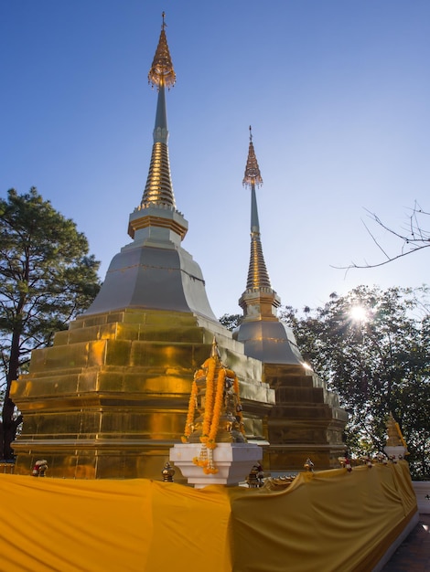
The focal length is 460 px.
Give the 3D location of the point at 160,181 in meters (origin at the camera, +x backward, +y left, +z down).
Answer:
(-14.06, 1.66, -3.18)

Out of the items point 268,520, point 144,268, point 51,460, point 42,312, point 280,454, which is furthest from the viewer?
point 42,312

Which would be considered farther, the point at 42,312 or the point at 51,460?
the point at 42,312

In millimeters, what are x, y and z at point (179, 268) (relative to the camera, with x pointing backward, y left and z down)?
(-12367, 942, -477)

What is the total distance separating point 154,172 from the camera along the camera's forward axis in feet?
47.1

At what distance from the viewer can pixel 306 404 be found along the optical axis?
1525cm

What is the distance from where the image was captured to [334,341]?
2791 cm

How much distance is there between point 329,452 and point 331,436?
94 cm

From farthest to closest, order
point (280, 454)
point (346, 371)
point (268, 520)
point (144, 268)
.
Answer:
point (346, 371) > point (280, 454) > point (144, 268) > point (268, 520)

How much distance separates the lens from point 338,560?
5.73 m

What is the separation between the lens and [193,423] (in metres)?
5.89

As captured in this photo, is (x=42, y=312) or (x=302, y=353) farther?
(x=302, y=353)

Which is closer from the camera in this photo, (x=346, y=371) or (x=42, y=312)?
(x=42, y=312)

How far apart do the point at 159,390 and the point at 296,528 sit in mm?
4675

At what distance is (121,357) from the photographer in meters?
9.55

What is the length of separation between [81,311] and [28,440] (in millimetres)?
14020

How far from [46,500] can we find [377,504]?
6817 mm

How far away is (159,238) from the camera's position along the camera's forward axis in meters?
13.1

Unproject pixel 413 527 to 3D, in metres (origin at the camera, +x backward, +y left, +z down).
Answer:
(-12.65, -5.42, 6.62)

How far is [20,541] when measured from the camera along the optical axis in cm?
483

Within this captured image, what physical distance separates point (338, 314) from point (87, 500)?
25.6 m

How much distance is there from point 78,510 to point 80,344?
558 centimetres

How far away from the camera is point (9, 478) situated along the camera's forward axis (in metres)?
5.31
